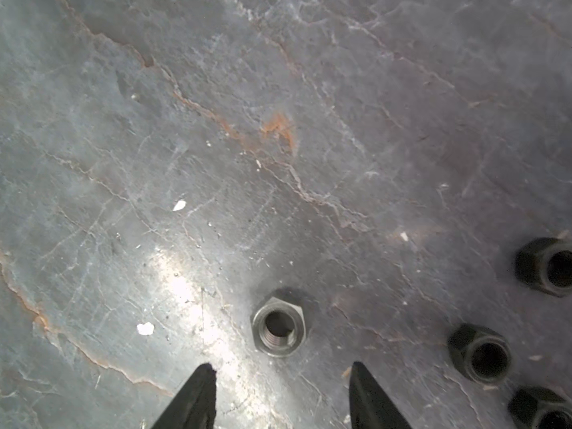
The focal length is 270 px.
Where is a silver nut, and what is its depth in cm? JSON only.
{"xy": [279, 329], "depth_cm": 12.7}
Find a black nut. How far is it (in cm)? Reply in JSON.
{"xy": [479, 349], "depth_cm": 12.0}
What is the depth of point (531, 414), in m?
0.116
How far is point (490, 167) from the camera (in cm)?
12.2
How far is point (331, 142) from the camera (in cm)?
12.5
